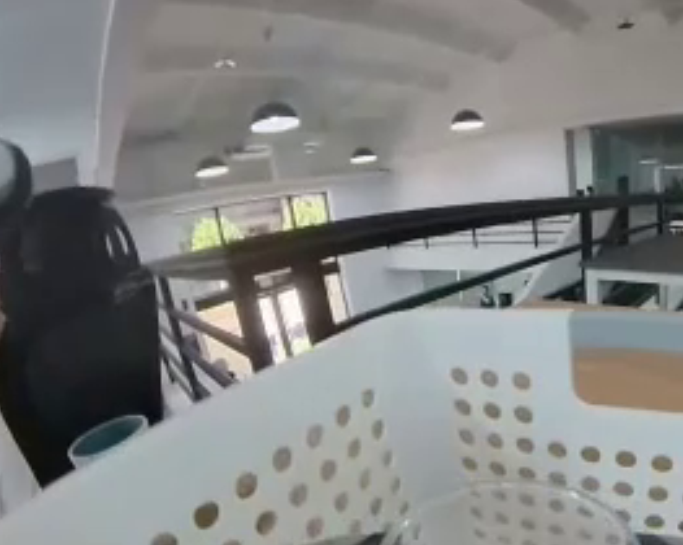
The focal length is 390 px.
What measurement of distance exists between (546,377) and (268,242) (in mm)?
784

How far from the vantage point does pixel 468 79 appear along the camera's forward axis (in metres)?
6.782

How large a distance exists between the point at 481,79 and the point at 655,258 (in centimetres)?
635.5

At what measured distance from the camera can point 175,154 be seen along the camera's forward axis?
748.5cm

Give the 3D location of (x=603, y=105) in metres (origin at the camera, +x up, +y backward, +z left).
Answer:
(2.788, -5.025, -3.695)

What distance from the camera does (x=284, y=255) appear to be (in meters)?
0.897

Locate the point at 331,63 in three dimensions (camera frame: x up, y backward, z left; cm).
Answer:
(322.7, -625.5, 32.4)

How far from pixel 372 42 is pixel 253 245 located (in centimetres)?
595.5

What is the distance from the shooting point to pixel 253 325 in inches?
35.20

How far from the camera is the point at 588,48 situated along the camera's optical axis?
16.441 feet

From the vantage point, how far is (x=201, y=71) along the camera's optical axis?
579.9 centimetres

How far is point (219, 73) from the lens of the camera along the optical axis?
5962 mm

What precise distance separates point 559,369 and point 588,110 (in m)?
6.763

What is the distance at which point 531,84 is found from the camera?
232.18 inches

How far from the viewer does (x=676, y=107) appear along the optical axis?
4145 mm

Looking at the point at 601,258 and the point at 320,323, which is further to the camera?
the point at 601,258

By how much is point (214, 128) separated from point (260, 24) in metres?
2.790

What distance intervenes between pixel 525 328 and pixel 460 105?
25.475 ft

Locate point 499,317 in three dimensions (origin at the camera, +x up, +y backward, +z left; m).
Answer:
(-0.018, -0.158, -0.066)
